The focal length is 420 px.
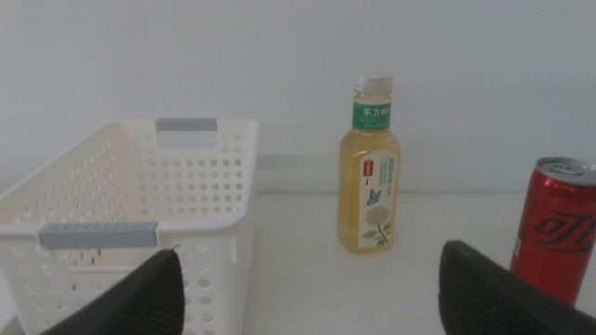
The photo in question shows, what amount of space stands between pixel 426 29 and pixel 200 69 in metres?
0.310

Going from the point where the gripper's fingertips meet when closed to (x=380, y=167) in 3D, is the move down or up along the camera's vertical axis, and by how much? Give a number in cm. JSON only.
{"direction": "up", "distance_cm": 3.1}

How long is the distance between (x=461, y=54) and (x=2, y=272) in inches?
22.41

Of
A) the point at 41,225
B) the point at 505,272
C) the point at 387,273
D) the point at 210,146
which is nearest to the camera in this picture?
the point at 505,272

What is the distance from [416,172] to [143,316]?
606 millimetres

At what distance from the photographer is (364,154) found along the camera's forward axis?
44.7cm

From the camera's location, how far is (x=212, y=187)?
535 mm

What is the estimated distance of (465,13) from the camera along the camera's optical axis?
565 mm

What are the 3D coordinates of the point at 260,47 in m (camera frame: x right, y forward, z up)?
(-0.052, 0.571, 0.162)

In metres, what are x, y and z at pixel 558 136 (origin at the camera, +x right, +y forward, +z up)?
(0.389, 0.635, 0.047)

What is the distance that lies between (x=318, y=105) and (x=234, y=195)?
7.12 inches

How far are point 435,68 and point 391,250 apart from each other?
267 mm

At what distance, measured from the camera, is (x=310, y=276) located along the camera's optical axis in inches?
18.22

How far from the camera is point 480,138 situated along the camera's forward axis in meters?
0.636

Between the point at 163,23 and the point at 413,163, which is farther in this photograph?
the point at 413,163

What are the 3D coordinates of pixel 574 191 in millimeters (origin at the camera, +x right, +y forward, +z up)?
(209, 320, -18)

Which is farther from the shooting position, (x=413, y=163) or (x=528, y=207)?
(x=413, y=163)

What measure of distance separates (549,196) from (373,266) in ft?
0.668

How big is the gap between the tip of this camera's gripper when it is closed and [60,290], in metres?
0.251

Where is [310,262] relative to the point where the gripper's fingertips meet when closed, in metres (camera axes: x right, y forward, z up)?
(0.010, 0.368, -0.079)

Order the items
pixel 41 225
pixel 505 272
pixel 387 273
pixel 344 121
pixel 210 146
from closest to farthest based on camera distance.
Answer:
pixel 505 272 < pixel 41 225 < pixel 387 273 < pixel 210 146 < pixel 344 121

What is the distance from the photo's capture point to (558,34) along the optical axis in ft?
1.893

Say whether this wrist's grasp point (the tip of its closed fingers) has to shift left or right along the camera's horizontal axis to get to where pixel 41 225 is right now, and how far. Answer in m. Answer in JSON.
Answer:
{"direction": "left", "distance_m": 0.172}

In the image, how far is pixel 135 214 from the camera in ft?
1.765

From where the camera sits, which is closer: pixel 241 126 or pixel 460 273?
pixel 460 273

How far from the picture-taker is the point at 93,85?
1.901 feet

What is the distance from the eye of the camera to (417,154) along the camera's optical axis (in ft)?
2.117
